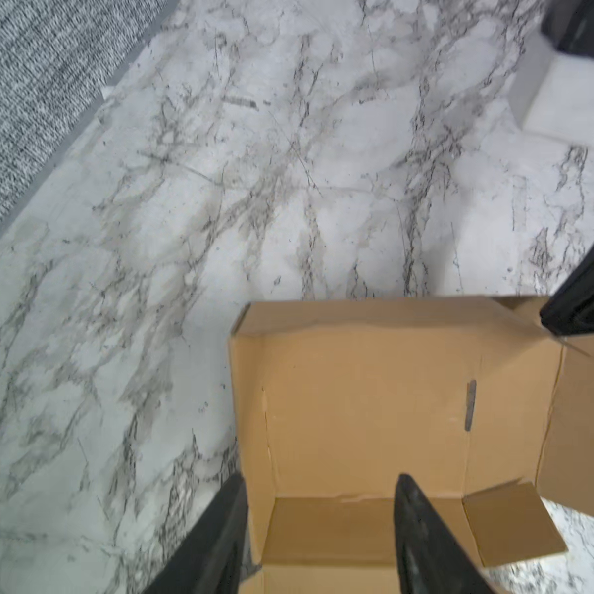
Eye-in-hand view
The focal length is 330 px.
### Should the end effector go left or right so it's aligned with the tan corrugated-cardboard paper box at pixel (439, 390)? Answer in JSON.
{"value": "right"}

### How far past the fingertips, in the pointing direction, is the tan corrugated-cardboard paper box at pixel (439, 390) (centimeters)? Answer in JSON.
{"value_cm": 11.9}

